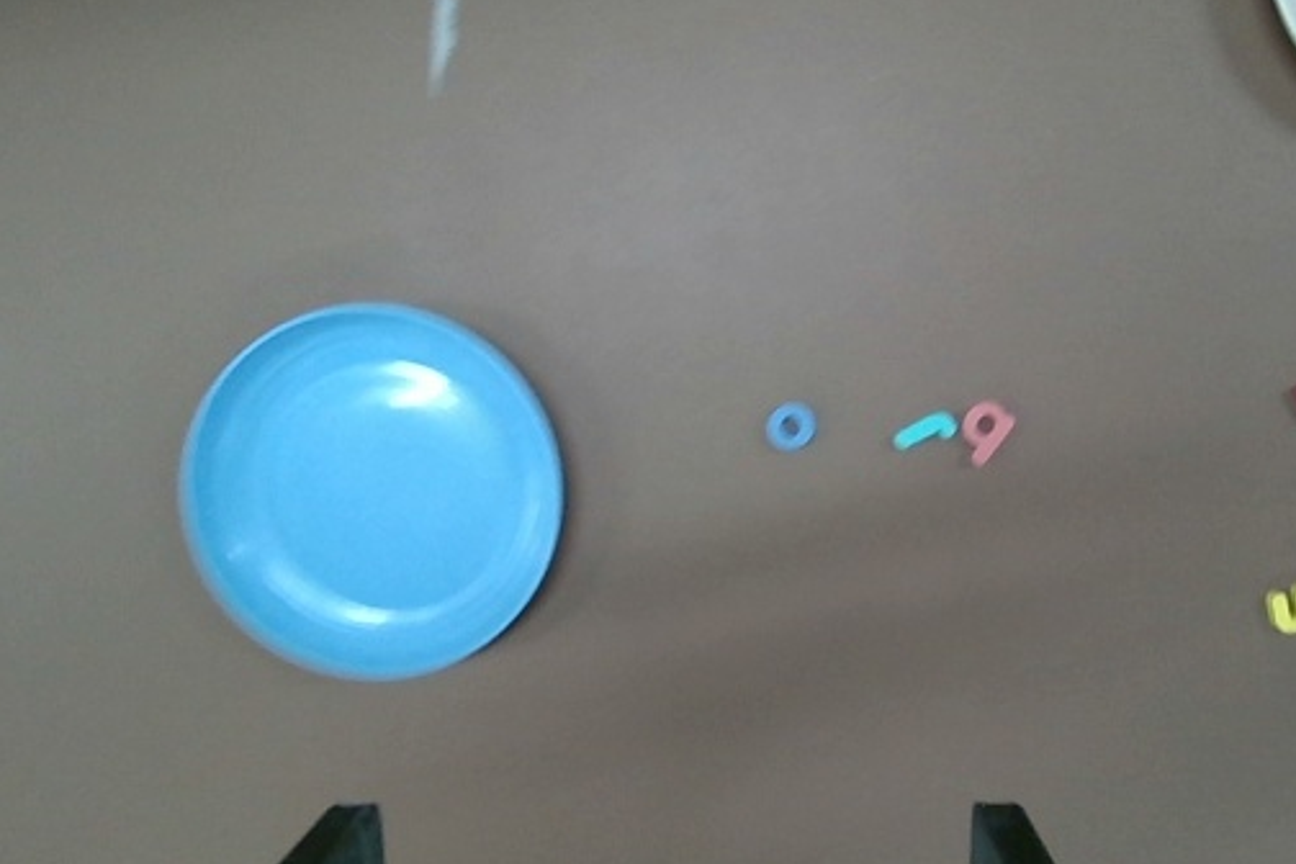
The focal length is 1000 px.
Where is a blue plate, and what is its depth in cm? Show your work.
Pixel: (371, 474)
Opposite edges: (181, 491), (561, 491)
Size in the image = 561 − 181 = 380 px
Real size ≈ 19.8 cm
Depth = focal length × real size ÷ size in the image = 1000 × 19.8 ÷ 380 = 52.1 cm
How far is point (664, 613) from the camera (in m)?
0.558
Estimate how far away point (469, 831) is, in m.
0.565
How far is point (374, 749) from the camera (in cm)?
55.9
